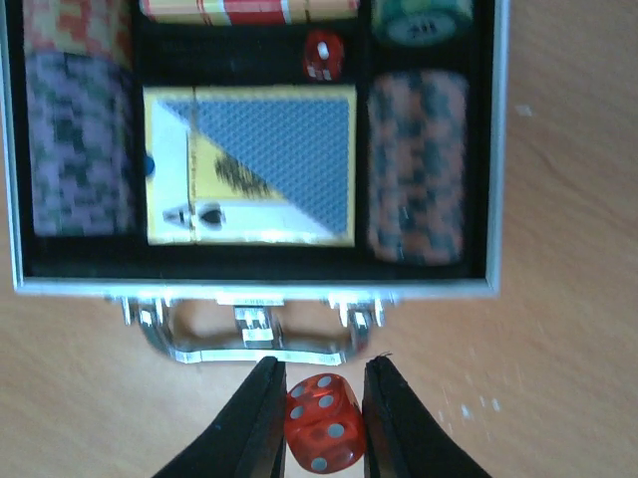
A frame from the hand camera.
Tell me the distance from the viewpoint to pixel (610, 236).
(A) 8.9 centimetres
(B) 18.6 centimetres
B
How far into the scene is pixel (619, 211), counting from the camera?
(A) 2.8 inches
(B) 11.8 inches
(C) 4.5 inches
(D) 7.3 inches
D
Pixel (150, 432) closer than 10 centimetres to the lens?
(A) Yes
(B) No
B
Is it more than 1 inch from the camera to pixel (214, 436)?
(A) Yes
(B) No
A
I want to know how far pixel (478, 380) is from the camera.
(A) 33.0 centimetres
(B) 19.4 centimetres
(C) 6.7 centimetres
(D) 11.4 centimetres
B
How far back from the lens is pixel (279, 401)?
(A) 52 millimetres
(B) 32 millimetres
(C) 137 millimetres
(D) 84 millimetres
D
